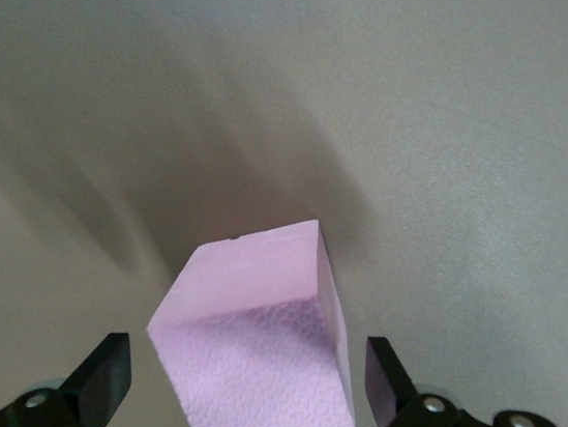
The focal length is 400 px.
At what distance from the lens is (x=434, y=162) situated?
0.540 feet

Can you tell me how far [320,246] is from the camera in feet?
0.53

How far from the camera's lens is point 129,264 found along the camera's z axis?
0.19m

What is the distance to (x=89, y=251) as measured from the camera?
0.621 feet

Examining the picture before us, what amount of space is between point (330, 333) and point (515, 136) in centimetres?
10.9

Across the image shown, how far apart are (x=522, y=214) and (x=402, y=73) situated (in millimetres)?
78

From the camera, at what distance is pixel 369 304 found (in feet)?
0.62

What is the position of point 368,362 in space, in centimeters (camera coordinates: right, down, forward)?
(3.1, 5.4, 14.8)

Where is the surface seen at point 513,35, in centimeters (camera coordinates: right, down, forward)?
(8.5, -6.6, 14.7)

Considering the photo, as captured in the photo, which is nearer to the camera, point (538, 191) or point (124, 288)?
point (538, 191)

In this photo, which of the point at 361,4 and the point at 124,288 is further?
the point at 124,288

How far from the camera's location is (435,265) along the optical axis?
0.589ft

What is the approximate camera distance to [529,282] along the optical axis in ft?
0.59

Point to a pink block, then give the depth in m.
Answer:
(256, 351), 0.123 m

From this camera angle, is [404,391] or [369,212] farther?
[369,212]

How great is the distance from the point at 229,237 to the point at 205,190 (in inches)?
0.95

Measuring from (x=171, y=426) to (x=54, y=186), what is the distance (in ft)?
0.47

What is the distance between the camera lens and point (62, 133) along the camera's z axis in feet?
0.56
